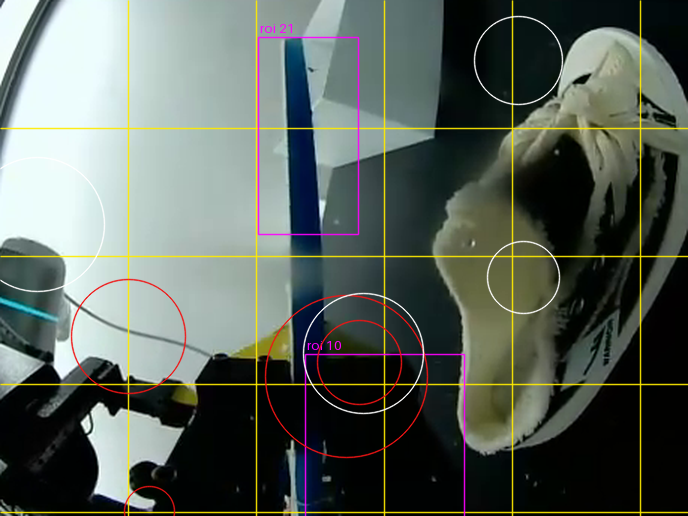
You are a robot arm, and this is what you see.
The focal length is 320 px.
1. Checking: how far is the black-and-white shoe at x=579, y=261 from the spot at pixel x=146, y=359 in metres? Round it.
1.8
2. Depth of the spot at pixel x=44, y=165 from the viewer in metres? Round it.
1.1
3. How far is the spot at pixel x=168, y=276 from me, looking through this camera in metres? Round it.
1.4
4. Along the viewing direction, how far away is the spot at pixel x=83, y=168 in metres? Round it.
1.2
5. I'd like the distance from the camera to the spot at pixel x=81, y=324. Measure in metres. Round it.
1.3
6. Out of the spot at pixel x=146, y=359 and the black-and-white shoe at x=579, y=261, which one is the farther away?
spot at pixel x=146, y=359
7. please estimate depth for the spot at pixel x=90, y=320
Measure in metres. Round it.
1.3
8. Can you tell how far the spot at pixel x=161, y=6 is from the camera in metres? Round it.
1.1
